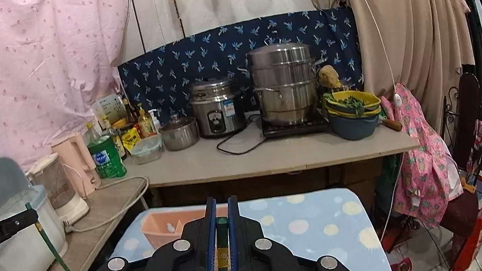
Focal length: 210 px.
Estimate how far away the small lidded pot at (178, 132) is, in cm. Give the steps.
Physical size: about 17.4 cm
Opposite edges: (161, 136), (197, 127)
Size in the image = sqrt((197 - 161)^2 + (136 - 127)^2) = 37 px
Depth = focal length * physical size / size in the image = 210 * 17.4 / 37 = 98.8 cm
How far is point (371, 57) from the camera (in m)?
0.80
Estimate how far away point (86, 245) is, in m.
0.45
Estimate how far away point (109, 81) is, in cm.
110.5
